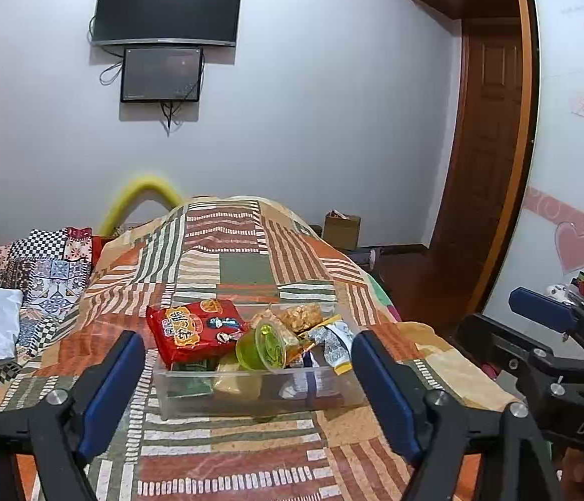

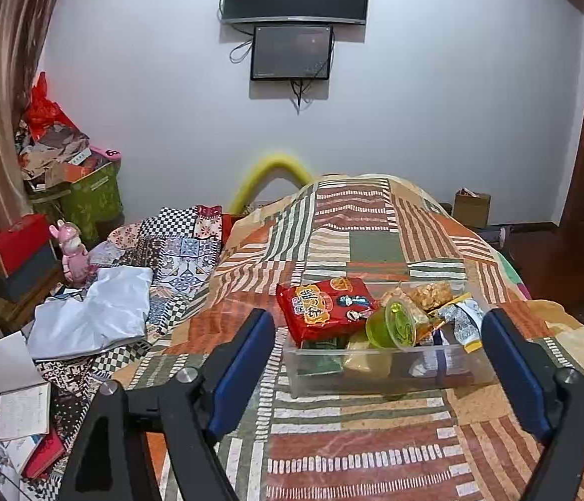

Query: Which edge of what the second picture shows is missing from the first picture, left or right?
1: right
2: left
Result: 2
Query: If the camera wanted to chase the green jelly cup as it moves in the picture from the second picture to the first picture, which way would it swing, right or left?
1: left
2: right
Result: 1
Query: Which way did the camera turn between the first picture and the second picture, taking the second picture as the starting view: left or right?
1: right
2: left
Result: 1
